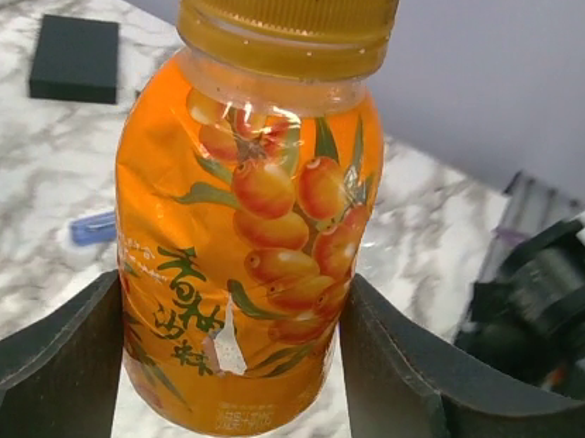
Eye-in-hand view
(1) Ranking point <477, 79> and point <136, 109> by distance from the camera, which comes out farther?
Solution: point <477, 79>
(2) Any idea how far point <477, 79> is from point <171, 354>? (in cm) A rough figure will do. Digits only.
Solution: 66
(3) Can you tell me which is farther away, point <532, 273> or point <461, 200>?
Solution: point <461, 200>
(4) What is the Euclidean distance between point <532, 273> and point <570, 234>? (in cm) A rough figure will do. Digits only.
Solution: 4
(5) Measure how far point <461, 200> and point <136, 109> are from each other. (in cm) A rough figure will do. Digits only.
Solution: 62
